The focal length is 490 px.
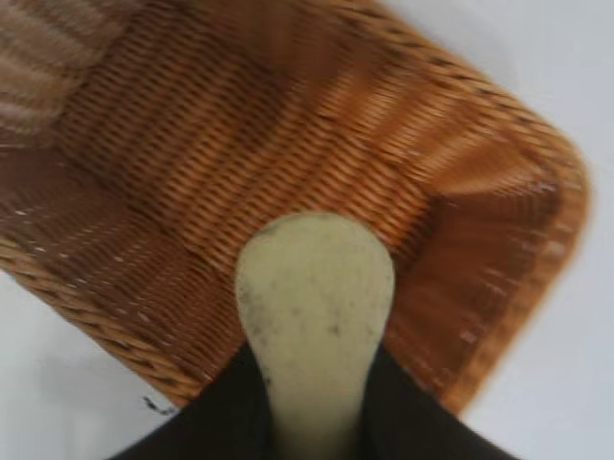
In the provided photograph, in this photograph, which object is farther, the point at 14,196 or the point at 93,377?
the point at 93,377

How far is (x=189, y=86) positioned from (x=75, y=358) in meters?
0.16

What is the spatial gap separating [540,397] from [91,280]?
24.5 cm

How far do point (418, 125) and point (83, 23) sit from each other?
0.18 m

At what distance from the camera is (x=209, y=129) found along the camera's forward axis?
269 millimetres

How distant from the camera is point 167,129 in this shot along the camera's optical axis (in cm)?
26.9

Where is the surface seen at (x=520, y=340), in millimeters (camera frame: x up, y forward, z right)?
(-68, 279, 118)

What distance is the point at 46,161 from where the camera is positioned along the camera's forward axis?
26.4 cm

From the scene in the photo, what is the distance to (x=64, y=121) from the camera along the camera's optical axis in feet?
0.89

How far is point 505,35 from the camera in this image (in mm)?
278

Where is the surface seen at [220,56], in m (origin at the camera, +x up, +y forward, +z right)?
(0.089, 0.269, -0.049)

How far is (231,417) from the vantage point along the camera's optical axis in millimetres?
74

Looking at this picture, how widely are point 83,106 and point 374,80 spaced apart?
159 mm

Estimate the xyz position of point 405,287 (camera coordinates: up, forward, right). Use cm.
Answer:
(-3.7, 26.7, 5.2)

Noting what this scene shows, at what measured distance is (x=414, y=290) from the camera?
0.26m

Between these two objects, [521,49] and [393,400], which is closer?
[393,400]

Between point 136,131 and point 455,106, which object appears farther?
point 136,131

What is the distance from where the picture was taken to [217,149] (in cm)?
26.9

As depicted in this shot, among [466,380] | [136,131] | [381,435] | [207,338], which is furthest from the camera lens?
[136,131]

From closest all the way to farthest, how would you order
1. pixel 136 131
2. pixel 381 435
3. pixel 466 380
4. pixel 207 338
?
pixel 381 435
pixel 466 380
pixel 207 338
pixel 136 131

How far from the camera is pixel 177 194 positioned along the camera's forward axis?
27.0cm

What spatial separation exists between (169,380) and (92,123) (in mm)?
148

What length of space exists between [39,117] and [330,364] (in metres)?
0.25
